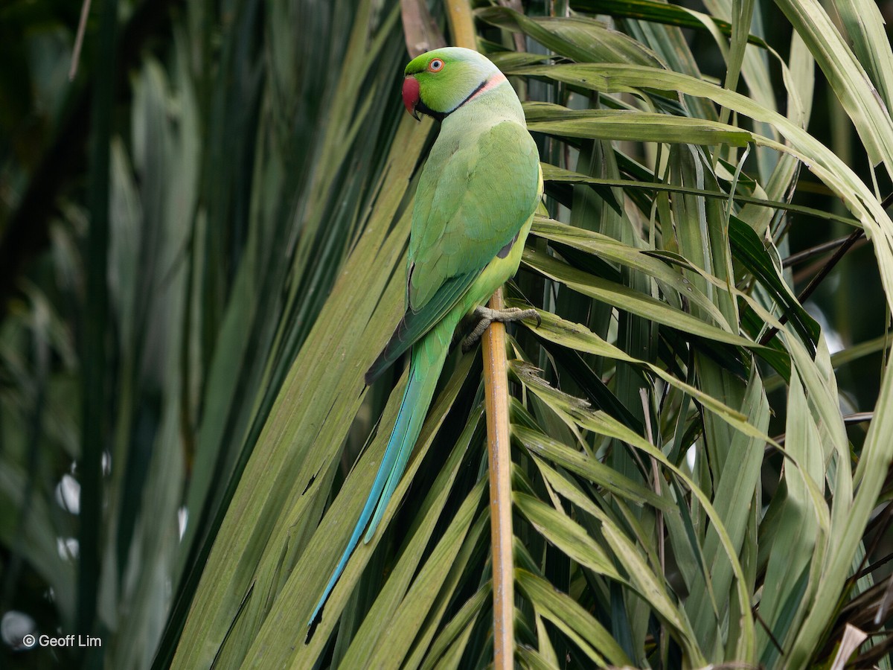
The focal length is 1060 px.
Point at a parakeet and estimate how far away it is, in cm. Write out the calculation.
Position in the image: (452, 235)
Edges: (309, 619), (493, 65)
Size in pixels = √((493 - 309)² + (619 - 65)²) = 584 px
Real size ≈ 37.0 cm
Distance = focal length · real size / size in pixels = 1060 · 37.0 / 584 = 67.2 cm
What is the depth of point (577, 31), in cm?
71.4
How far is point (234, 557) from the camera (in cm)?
57.5
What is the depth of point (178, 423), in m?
0.865
